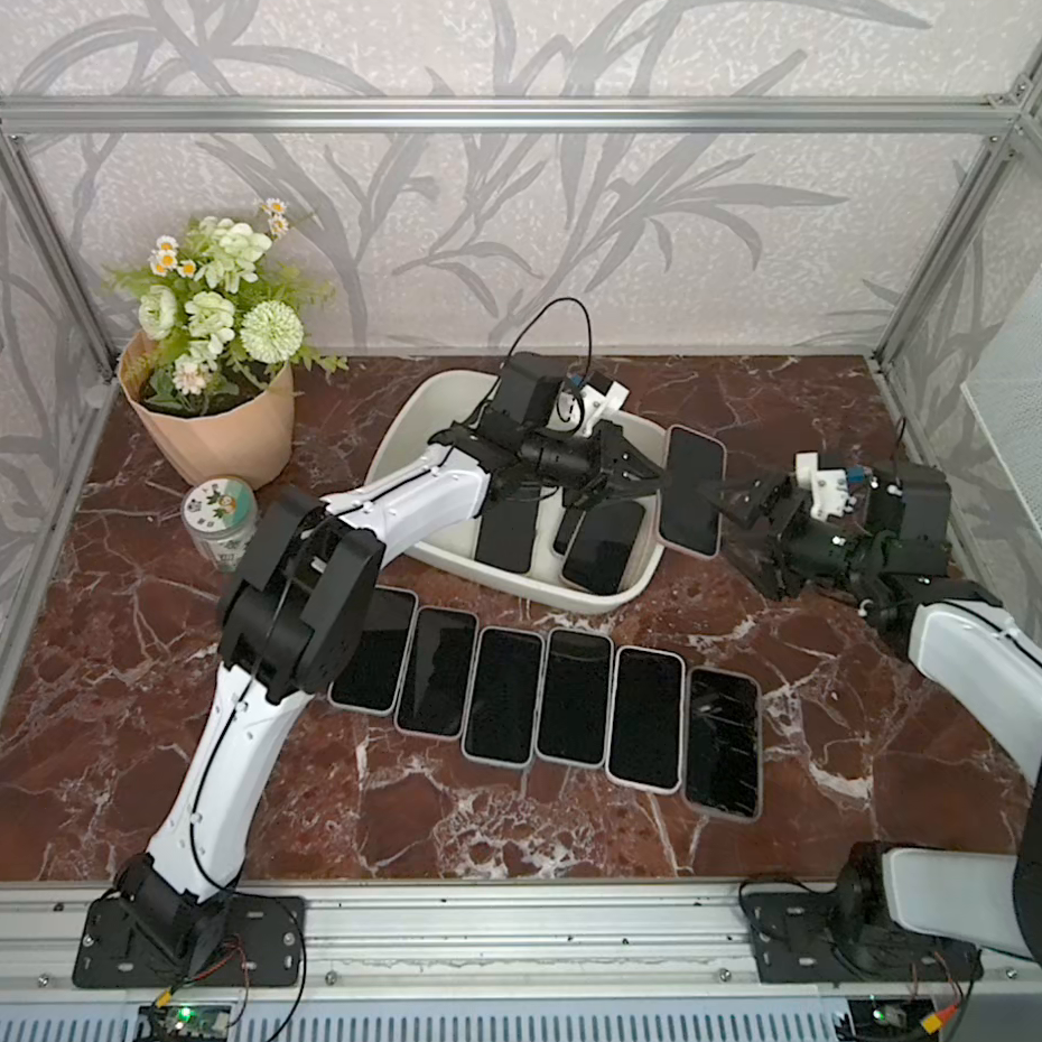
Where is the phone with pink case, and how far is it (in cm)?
(437, 671), 57.2 cm
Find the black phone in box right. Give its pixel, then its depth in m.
(599, 554), 1.163 m
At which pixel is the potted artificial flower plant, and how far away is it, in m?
(208, 375), 0.949 m
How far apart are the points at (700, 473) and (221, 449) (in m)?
0.553
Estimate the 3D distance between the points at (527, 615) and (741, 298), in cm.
58.0
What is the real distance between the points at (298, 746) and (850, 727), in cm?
58.8
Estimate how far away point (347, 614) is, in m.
0.583
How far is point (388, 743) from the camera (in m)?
0.869
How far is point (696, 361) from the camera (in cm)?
123.7
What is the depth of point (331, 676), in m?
0.611
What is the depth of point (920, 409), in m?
1.210
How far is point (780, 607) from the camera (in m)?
0.971
